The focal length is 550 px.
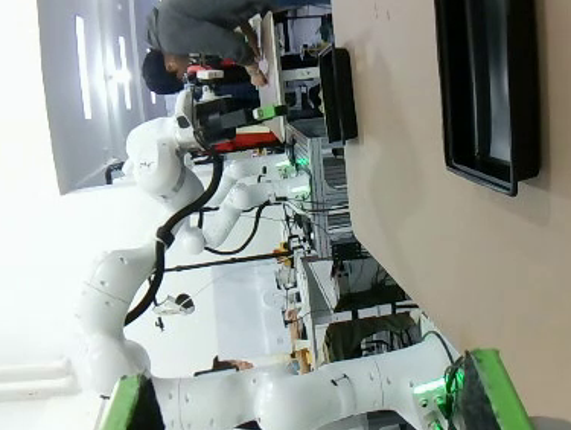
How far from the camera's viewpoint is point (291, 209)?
288.4 cm

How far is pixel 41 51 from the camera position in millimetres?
3824

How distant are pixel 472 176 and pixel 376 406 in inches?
26.76

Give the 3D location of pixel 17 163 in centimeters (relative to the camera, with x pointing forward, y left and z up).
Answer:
(392.8, 207.7, 39.8)

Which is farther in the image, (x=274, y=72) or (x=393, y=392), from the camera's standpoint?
(x=274, y=72)

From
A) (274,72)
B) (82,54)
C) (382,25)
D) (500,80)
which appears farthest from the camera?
(82,54)

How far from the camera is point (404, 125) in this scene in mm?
714

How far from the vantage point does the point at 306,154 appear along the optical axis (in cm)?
268.9

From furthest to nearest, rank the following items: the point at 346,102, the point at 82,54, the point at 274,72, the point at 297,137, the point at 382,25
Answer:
the point at 82,54 → the point at 297,137 → the point at 274,72 → the point at 346,102 → the point at 382,25

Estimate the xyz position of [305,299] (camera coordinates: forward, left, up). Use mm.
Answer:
(2692, -95, -415)

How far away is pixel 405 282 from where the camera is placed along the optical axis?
2.634 feet

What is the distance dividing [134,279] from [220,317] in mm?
1827

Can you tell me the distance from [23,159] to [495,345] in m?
4.122

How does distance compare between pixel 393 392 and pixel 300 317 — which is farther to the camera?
pixel 300 317

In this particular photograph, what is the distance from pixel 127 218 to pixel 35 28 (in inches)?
64.40

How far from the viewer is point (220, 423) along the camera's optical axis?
99.2cm

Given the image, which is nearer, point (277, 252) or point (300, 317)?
point (300, 317)

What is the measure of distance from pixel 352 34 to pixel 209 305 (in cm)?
248.4

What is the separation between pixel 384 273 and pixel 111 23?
442.4cm

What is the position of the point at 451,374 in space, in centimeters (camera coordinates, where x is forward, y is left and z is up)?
(95.9, -30.4, -29.5)

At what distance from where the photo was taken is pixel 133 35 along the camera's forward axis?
6.828 meters

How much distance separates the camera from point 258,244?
322.2 cm

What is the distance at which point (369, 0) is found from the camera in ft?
2.599
